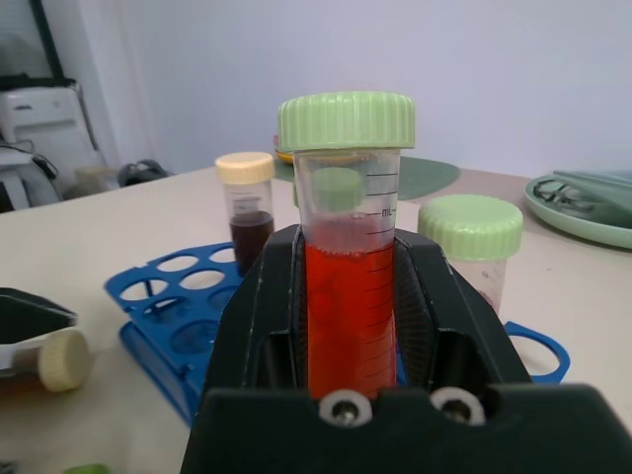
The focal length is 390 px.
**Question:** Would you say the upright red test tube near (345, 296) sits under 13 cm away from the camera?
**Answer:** yes

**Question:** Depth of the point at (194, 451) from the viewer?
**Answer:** approx. 5.3 cm

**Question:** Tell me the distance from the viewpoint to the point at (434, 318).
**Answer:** approx. 6.6 cm

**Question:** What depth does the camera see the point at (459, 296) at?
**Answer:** approx. 6.9 cm

